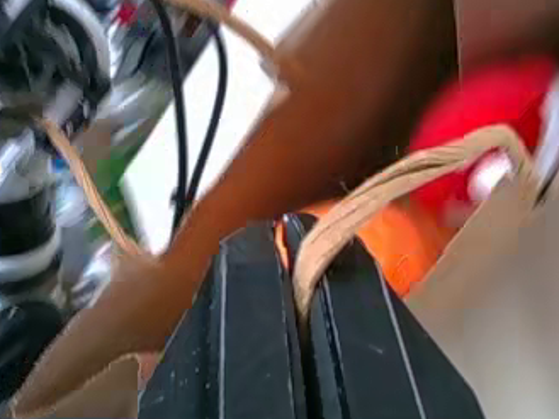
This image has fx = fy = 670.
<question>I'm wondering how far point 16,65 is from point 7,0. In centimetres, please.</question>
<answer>2.3 cm</answer>
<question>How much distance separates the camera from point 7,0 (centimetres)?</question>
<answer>23.0 cm</answer>
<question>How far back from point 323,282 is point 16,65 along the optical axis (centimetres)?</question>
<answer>16.4 cm</answer>
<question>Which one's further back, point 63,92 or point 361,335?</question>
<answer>point 63,92</answer>
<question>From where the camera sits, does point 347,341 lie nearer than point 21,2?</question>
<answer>yep</answer>
